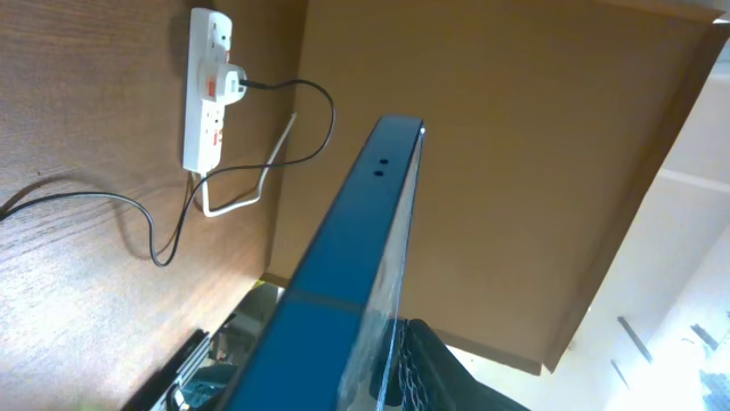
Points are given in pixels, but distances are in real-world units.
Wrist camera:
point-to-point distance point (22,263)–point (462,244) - 77.3cm.
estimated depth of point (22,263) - 31.4cm.
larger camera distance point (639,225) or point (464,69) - Point (639,225).
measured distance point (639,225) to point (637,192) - 175.4cm.
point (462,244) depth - 88.1cm.
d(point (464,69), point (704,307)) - 253.6cm.
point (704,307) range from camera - 223.5cm.
